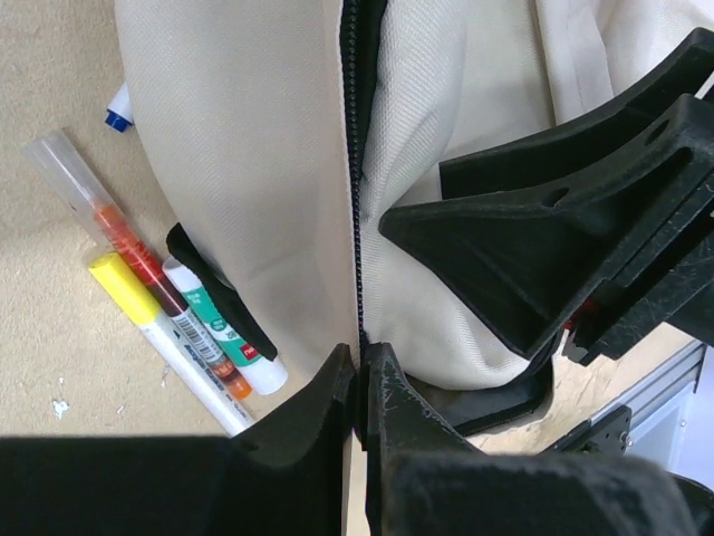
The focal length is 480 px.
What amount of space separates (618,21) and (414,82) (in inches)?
6.79

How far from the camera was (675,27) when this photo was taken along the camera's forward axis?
23.8 cm

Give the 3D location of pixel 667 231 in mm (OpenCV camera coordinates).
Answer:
(81, -9, 118)

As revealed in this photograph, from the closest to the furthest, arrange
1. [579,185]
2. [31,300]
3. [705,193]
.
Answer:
[705,193] → [579,185] → [31,300]

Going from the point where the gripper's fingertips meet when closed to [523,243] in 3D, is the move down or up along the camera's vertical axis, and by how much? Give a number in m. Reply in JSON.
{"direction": "up", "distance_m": 0.034}

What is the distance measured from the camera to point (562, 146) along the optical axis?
172mm

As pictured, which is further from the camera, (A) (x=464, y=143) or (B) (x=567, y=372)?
(B) (x=567, y=372)

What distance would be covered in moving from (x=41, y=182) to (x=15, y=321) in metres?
0.054

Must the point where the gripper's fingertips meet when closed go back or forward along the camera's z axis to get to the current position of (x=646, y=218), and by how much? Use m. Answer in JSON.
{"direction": "back", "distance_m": 0.029}

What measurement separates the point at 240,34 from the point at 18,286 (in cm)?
12.5

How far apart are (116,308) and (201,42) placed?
4.55 inches

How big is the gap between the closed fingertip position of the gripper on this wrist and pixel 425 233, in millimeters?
54

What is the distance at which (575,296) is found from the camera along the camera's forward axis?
147 mm

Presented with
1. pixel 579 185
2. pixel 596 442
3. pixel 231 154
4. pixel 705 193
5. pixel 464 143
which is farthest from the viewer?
pixel 596 442

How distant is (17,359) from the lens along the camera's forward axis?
0.194m

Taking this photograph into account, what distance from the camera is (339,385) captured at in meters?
0.104

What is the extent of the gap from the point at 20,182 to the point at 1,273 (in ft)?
0.112

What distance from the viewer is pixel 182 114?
0.529ft

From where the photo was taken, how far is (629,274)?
13.2cm

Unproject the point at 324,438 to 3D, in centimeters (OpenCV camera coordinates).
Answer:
(-0.5, 2.7, 7.7)

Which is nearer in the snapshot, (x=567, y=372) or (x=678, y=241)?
(x=678, y=241)

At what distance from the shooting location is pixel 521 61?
0.220m

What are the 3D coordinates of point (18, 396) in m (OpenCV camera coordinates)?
(-0.134, 0.051, 0.198)

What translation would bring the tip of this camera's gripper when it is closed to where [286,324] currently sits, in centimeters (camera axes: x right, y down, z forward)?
(-3.0, -0.5, 3.6)

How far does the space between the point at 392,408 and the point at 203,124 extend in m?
0.117

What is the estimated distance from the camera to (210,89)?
6.21 inches

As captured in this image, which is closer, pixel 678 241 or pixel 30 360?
pixel 678 241
